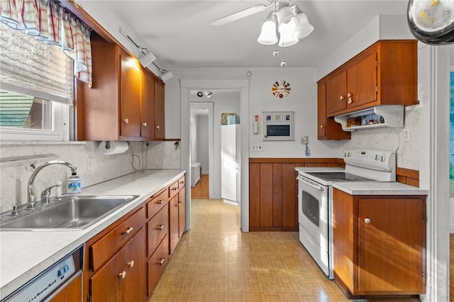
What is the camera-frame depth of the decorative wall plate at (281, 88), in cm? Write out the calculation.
Edges: (271, 89), (291, 89)
Real size across the view ≈ 28.8 cm
Apparent size = 291 - 271 = 20 px
Focal length ≈ 240 px
Distance = focal length × real size / apparent size = 240 × 28.8 / 20 = 345.6 cm
